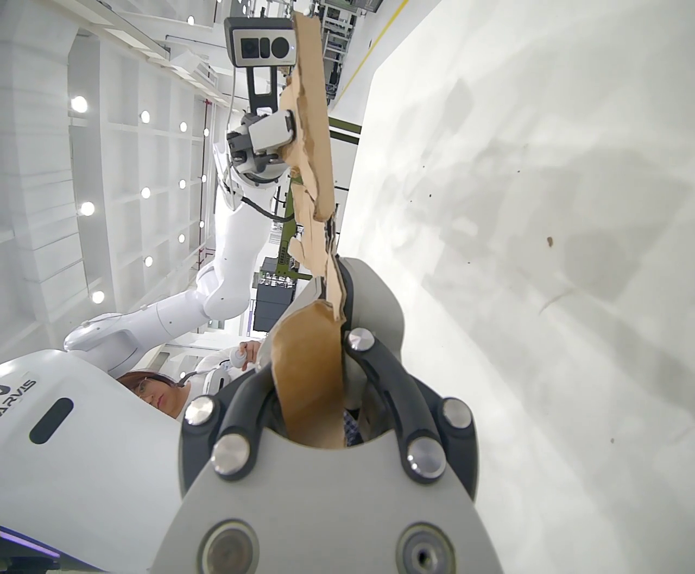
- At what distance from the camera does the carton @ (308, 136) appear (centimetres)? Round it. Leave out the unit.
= 9
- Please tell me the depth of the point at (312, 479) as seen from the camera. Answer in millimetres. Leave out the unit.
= 53
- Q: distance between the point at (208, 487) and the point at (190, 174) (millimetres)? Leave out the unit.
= 5735
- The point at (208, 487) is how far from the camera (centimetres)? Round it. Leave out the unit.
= 5
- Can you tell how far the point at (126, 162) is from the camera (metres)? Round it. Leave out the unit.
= 3.37
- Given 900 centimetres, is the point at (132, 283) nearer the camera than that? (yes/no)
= yes
